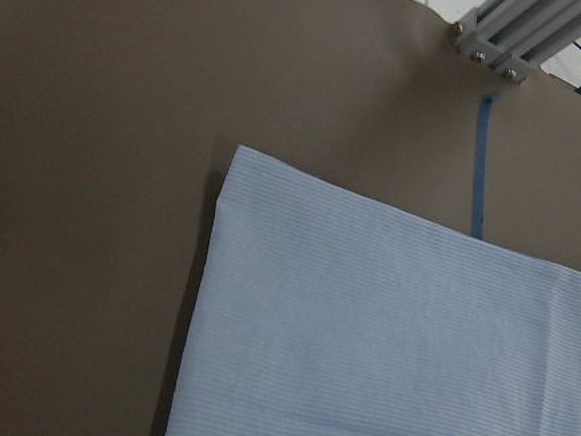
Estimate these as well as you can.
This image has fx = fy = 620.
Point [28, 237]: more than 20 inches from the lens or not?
No.
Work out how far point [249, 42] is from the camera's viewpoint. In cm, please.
38.7 centimetres.
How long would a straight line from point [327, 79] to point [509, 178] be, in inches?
6.2 inches.
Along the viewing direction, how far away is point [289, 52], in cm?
39.8 centimetres.
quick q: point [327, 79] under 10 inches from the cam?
No.
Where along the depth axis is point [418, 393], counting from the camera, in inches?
13.8 inches.
